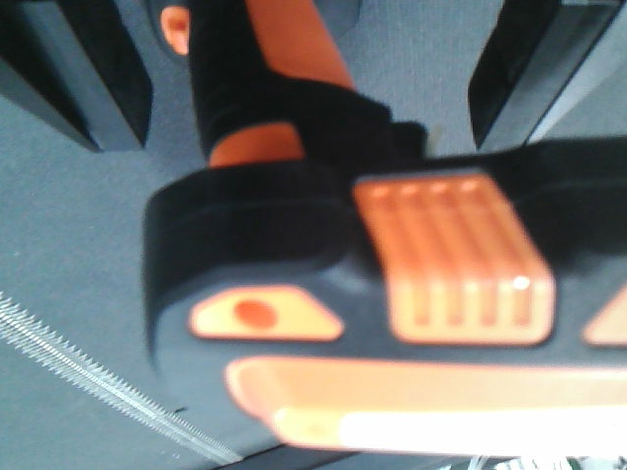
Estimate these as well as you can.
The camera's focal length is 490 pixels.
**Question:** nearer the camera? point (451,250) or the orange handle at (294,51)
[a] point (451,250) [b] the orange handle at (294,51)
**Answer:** a

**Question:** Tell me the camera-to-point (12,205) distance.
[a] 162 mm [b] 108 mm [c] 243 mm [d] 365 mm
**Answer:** c

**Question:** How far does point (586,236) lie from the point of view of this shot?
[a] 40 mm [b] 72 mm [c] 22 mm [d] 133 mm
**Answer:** b

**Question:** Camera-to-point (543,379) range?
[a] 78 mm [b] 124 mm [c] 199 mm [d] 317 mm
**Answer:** a

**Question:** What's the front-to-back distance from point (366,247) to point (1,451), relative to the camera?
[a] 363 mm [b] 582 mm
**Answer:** a

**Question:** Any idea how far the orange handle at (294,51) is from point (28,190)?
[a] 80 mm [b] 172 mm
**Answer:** b

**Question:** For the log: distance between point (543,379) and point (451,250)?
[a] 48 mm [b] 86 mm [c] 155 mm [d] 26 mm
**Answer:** d

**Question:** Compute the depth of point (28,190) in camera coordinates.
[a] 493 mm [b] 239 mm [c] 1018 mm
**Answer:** b

